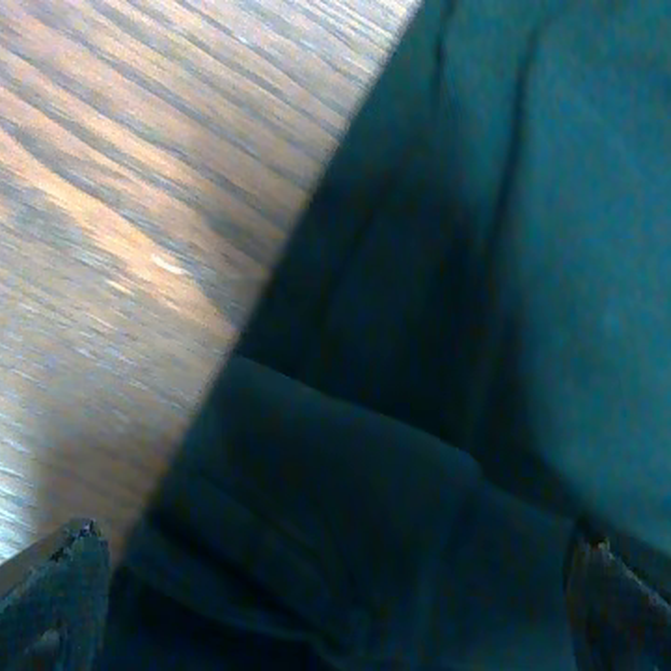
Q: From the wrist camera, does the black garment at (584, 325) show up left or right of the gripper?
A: Right
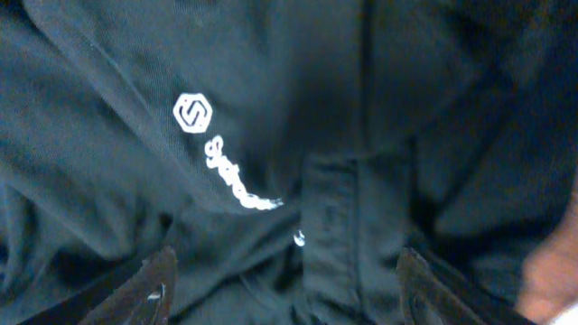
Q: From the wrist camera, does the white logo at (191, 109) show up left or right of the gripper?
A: Left
